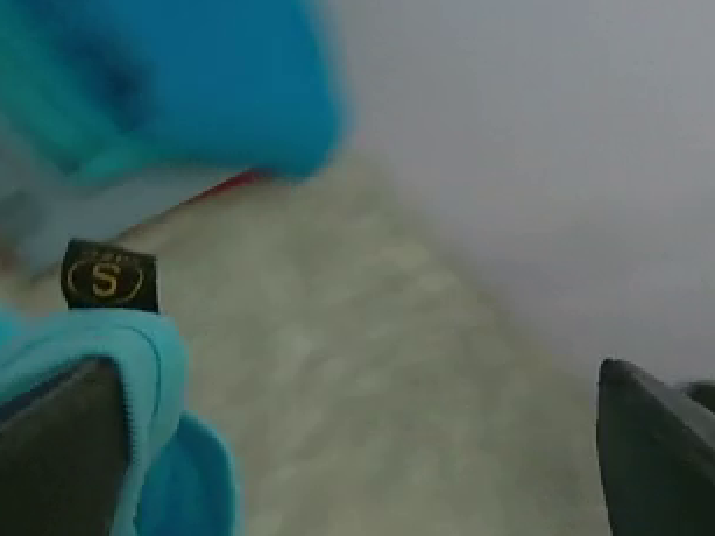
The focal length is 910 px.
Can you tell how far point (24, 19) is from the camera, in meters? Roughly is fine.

~0.44 meters

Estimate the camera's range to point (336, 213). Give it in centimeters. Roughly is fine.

~66 centimeters

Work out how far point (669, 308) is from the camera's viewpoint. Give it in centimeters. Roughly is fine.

~71 centimeters

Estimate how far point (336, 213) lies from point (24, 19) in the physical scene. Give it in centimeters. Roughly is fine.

~28 centimeters

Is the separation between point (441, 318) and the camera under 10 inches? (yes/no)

no

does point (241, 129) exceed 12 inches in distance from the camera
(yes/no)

yes

